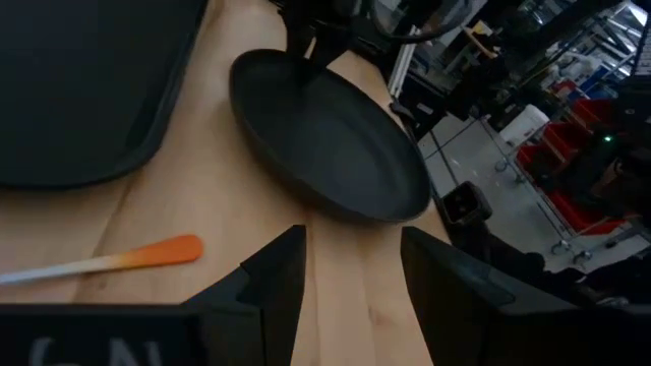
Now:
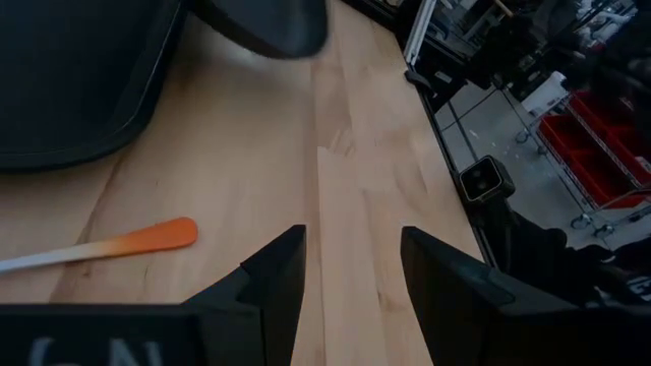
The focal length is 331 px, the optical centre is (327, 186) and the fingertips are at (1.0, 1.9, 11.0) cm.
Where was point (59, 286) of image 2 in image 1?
[76, 297]
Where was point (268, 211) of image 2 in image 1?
[265, 229]
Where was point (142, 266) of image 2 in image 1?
[152, 279]
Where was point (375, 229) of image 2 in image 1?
[364, 248]
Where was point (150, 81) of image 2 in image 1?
[161, 108]
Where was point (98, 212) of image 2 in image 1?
[111, 229]
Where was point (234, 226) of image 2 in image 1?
[235, 242]
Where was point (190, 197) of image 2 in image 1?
[194, 216]
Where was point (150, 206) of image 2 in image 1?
[158, 224]
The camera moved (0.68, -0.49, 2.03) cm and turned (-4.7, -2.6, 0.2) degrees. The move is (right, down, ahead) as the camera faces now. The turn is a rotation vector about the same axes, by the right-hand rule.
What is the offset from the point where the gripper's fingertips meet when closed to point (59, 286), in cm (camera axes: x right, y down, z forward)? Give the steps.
Match in image 1: (76, 297)
Lens distortion: small
Corrected for the turn = (76, 297) rotated by (4.7, 2.6, -0.2) degrees = (105, 265)
Shift in x = 105 - 59 = 46 px
Pixels from centre = 105 - 327 = -222 px
Depth = (focal length * move right - pixels from centre * move ahead) / shift = (331 * 0.68 - (-222) * 2.03) / 46 = (225.08 - (-450.66)) / 46 = 675.74 / 46 = 14.7 cm
Right of the camera ≈ -12.1 cm
Down from the camera ≈ 4.5 cm
Offset = (right, down, depth) - fingertips = (-12.1, 4.5, 14.7) - (1.0, 1.9, 11.0) = (-13.1, 2.6, 3.7) cm
Would closing now pinch that exact spot? no
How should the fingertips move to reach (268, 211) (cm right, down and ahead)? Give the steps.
Match in image 1: (265, 229)
Lens distortion: small
Corrected for the turn = (265, 229) rotated by (4.7, 2.6, -0.2) degrees = (281, 202)
Shift in x = 281 - 268 = 13 px
Pixels from centre = 281 - 327 = -46 px
Depth = (focal length * move right - pixels from centre * move ahead) / shift = (331 * 0.68 - (-46) * 2.03) / 13 = (225.08 - (-93.38)) / 13 = 318.46 / 13 = 24.5 cm
Right of the camera = (x - centre x) * depth / focal length = (268 - 327) * 24.5 / 331 = -4.4 cm
Down from the camera = (y - centre y) * depth / focal length = (211 - 186) * 24.5 / 331 = 1.9 cm
Offset = (right, down, depth) - fingertips = (-4.4, 1.9, 24.5) - (1.0, 1.9, 11.0) = (-5.4, 0.0, 13.5) cm
Would closing now pinch that exact spot? no
